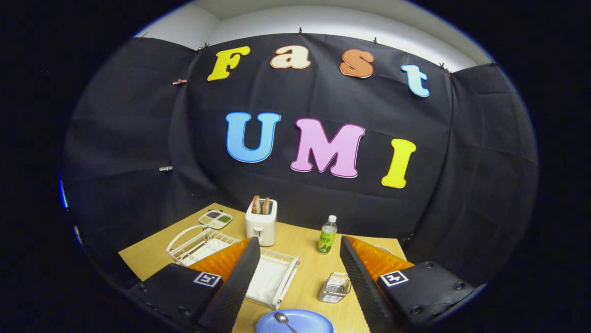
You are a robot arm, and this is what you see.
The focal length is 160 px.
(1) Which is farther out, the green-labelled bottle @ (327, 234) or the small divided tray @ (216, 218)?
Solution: It's the small divided tray.
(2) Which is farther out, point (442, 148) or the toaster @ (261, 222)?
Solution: It's point (442, 148).
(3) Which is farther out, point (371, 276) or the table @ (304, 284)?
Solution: It's the table @ (304, 284).
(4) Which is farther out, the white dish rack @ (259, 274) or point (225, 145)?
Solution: It's point (225, 145).
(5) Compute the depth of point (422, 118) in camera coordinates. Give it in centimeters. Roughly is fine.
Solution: Roughly 70 centimeters from the viewpoint.
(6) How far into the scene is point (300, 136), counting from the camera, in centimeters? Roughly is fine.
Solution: Depth: 83 centimeters.
